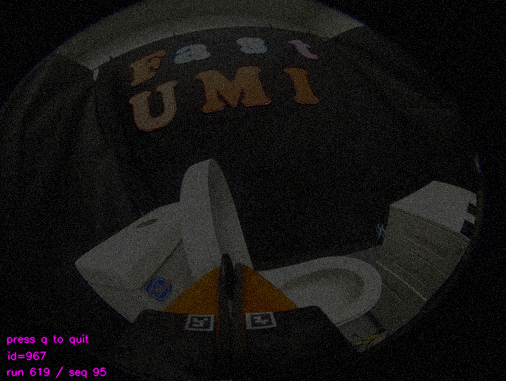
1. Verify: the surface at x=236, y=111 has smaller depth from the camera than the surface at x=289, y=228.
Yes
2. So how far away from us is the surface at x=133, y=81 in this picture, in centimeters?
Around 67.7 cm
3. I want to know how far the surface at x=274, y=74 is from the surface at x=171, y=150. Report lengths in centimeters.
Around 78.9 cm
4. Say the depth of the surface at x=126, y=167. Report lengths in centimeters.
Around 82.8 cm
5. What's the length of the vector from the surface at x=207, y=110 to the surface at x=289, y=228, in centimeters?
Around 90.5 cm
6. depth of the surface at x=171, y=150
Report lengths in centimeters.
Around 84.4 cm
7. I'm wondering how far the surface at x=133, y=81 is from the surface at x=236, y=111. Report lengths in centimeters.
Around 72.8 cm
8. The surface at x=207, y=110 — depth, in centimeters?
Around 80.4 cm
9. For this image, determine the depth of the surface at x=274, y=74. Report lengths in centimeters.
Around 79.2 cm
